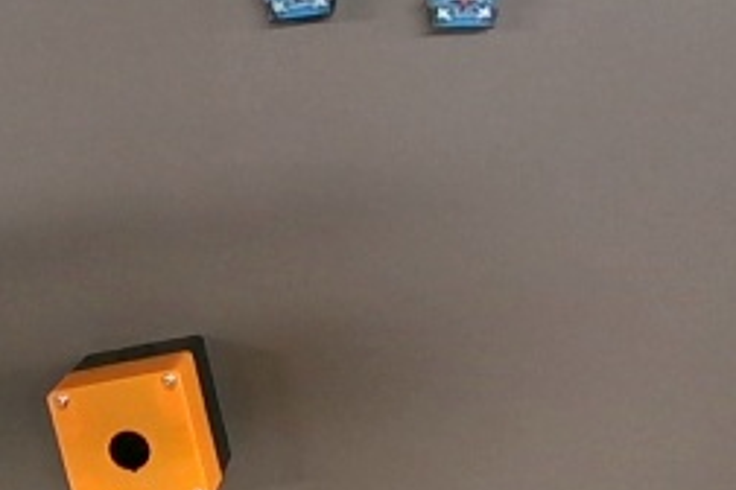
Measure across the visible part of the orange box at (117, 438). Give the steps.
Physical size ≈ 8.5 cm
Edges: (61, 451), (220, 416)
Apparent size = sqrt((220 - 61)^2 + (451 - 416)^2) = 163 px
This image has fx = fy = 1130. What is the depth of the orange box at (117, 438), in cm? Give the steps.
Depth = focal length * physical size / apparent size = 1130 * 8.5 / 163 = 58.9 cm
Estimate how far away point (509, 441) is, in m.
0.653
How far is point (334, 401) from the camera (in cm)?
65.1
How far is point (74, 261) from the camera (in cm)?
64.2
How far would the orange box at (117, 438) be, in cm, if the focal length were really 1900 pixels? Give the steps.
Depth = focal length * physical size / apparent size = 1900 * 8.5 / 163 = 99.1 cm
